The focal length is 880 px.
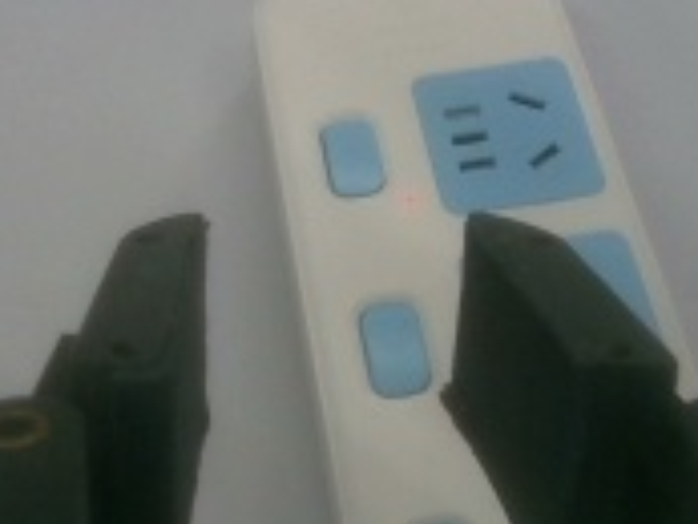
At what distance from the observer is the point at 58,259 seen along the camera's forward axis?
0.20 m

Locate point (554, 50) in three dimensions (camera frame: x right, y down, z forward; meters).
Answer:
(0.045, -0.047, 0.198)

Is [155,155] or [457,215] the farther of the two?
[155,155]

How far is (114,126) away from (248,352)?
68 millimetres

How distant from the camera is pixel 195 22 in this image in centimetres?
23.1

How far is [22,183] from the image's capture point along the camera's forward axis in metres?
0.21

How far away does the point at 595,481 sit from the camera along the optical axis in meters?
0.08

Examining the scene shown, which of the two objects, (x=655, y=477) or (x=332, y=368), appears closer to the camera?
(x=655, y=477)

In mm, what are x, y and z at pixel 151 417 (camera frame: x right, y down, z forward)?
(-17, 13, 72)

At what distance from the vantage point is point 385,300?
173mm

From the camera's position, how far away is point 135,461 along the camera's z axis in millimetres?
73

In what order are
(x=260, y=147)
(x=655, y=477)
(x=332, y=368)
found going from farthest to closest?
(x=260, y=147) > (x=332, y=368) > (x=655, y=477)

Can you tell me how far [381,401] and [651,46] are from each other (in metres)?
0.13

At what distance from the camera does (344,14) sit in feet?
0.65

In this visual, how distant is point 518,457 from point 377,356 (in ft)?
0.27

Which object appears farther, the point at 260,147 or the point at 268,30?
the point at 260,147

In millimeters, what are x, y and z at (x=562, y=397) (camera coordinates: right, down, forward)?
(18, 11, 78)

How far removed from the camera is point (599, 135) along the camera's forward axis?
0.19m

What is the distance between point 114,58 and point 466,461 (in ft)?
0.45

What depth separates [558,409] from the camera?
0.08 m

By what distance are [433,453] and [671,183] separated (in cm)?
10.2

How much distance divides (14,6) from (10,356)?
3.91 inches

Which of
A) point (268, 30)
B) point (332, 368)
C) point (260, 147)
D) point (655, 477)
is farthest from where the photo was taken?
point (260, 147)
